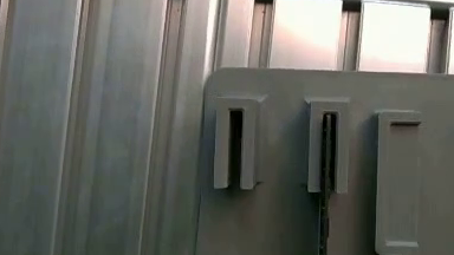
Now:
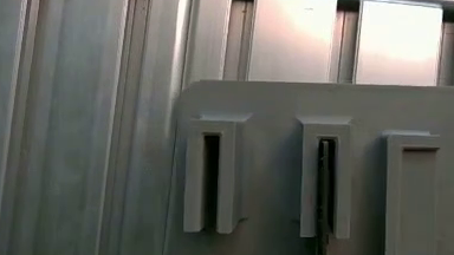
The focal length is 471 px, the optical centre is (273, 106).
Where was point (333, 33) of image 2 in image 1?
[339, 29]
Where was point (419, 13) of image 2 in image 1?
[410, 12]
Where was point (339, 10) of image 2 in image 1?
[344, 10]
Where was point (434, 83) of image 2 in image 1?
[423, 70]
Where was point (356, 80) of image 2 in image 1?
[358, 68]
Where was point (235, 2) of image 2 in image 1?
[257, 5]
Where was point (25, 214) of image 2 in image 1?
[82, 183]
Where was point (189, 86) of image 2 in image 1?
[220, 75]
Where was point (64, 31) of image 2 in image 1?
[113, 29]
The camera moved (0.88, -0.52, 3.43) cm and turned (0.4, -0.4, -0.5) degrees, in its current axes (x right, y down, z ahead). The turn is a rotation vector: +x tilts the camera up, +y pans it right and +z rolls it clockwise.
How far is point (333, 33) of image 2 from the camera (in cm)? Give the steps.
Match in image 1: (339, 29)
Lens distortion: small
Corrected for the turn = (339, 29) rotated by (-0.4, 0.4, 0.5) degrees = (343, 33)
Disparity in x = 343 - 333 = 10 px
Pixels from centre = 343 - 273 = 70 px
Depth = (focal length * move right - pixels from centre * move ahead) / disparity = (471 * 0.88 - 70 * 3.43) / 10 = (414.48 - 240.1) / 10 = 174.38 / 10 = 17.4 cm
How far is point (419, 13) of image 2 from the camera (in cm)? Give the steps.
Match in image 1: (410, 12)
Lens distortion: small
Corrected for the turn = (410, 12) rotated by (-0.4, 0.4, 0.5) degrees = (414, 16)
Disparity in x = 414 - 419 = -5 px, too small to triangulate
Depth by eye: about 17.4 cm
